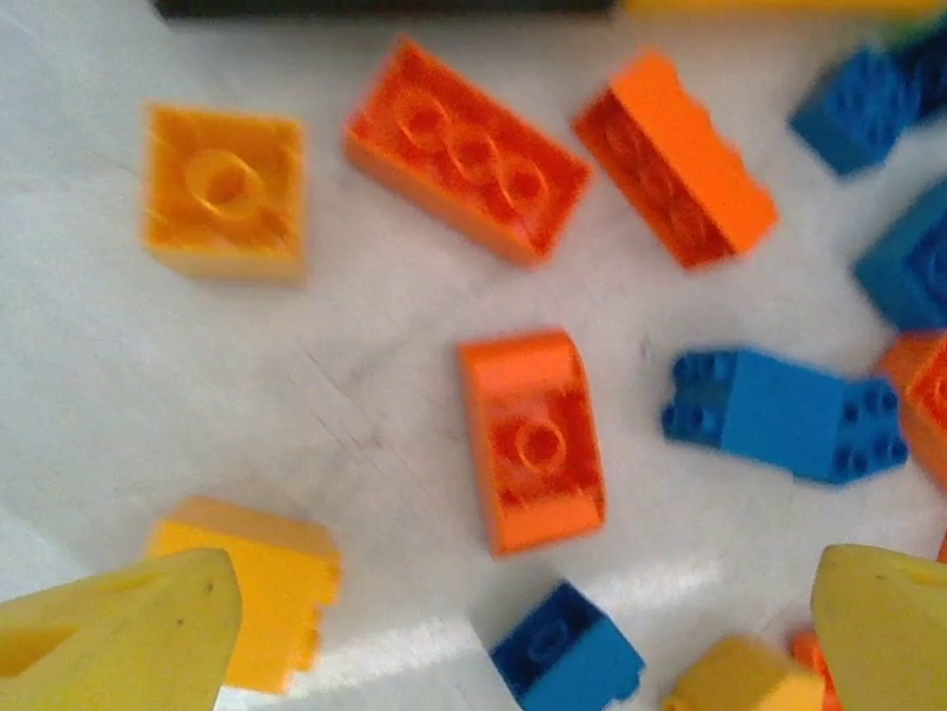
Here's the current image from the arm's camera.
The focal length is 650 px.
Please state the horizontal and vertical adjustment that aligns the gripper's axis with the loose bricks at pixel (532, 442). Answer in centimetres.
right by 0.3, down by 3.3
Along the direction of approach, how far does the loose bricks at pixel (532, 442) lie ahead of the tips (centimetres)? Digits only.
8.1
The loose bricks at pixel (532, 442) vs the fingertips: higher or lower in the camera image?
Higher.
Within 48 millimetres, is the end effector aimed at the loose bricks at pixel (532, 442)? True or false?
True.
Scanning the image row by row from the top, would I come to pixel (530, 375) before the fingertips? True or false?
True.
